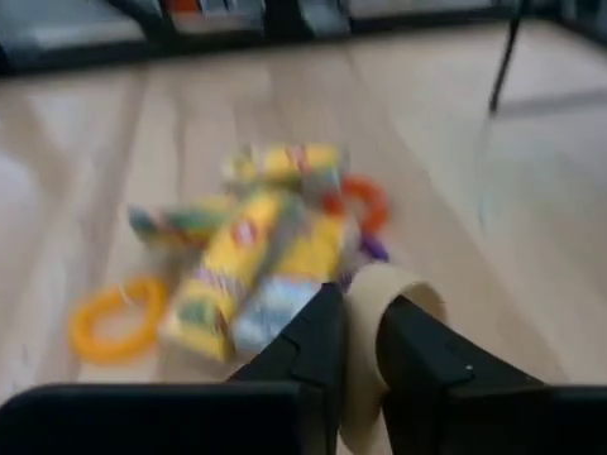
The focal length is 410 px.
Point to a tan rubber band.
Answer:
(367,298)

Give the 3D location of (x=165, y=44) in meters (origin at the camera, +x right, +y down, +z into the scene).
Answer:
(-0.176, -0.233, 0.524)

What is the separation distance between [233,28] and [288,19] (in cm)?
7.3

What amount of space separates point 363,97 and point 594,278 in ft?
0.906

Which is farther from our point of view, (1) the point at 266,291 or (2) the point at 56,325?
(2) the point at 56,325

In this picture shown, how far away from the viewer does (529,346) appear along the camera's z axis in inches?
8.04

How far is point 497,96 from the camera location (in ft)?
1.250

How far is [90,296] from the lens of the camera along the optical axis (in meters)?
0.245

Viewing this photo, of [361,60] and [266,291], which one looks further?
[361,60]

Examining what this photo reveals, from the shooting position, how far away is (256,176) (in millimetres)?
305

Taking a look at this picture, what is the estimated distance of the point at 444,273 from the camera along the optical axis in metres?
0.244

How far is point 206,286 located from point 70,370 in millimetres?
84

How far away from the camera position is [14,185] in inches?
13.39

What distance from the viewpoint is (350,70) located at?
1.598 feet

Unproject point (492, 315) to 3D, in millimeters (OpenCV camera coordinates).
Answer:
(103, 48, 220)

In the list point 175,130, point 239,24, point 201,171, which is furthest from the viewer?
point 239,24

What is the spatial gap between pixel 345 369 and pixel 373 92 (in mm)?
395

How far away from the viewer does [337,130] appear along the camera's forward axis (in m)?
0.380
